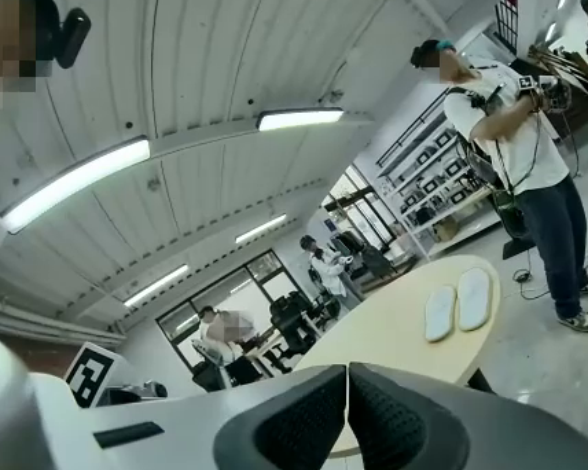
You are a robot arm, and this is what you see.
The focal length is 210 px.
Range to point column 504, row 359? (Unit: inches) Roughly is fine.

26 in

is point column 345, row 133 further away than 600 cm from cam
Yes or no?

No

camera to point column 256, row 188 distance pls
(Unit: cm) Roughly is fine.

385 cm

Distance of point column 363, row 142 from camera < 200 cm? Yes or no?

No

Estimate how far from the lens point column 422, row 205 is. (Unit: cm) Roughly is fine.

322 cm

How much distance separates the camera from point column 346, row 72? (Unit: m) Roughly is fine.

2.37 m

